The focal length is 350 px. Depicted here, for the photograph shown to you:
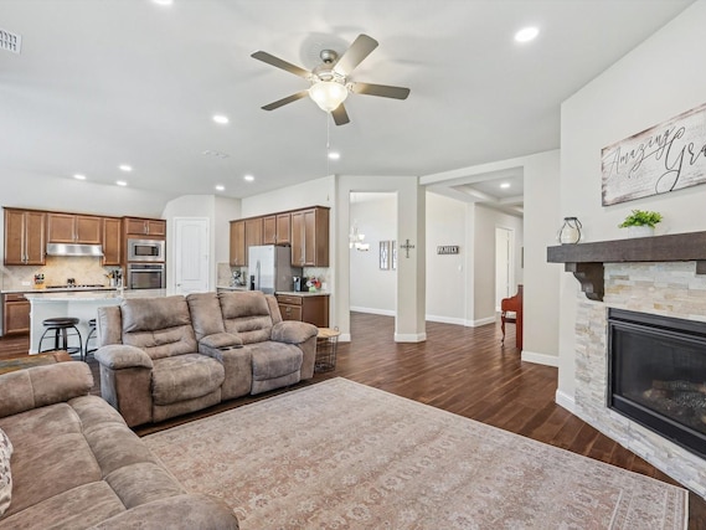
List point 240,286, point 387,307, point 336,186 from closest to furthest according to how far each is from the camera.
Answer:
point 336,186, point 240,286, point 387,307

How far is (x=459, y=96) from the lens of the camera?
3167mm

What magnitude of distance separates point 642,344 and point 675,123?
1532 mm

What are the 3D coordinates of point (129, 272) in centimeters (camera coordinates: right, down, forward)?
(-486, 16, 749)

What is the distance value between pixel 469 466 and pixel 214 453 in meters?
1.73

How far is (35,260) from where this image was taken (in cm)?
648

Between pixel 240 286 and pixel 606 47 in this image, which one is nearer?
pixel 606 47

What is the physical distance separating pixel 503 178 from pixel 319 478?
17.4 ft

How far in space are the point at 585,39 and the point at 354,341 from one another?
4.82 m

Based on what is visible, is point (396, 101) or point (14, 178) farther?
point (14, 178)

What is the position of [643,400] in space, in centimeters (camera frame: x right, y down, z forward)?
(211, 98, 260)

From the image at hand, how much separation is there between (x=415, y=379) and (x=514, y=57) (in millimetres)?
3212

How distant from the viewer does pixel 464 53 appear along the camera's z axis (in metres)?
2.55

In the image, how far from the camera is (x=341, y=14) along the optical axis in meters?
2.15

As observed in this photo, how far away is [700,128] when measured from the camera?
2.09m

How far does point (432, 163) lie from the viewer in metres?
5.19

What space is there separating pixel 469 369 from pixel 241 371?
2796 mm

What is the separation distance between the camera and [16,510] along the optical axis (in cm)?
120

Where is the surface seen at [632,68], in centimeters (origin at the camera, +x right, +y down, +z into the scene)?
(203, -143, 259)

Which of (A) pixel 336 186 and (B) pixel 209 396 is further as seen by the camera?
(A) pixel 336 186

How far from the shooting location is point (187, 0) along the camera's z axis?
2.02m

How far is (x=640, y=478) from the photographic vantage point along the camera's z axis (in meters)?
2.20

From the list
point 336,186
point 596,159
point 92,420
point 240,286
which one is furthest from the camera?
point 240,286
